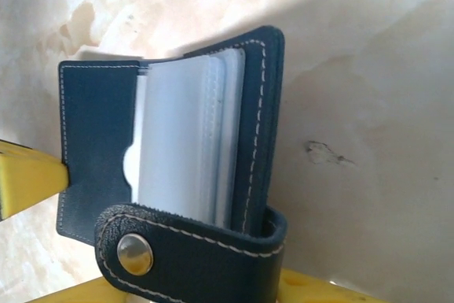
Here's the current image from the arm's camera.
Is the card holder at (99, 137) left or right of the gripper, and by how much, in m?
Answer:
left: 0.06 meters
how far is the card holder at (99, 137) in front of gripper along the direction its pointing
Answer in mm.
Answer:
roughly 88 millimeters
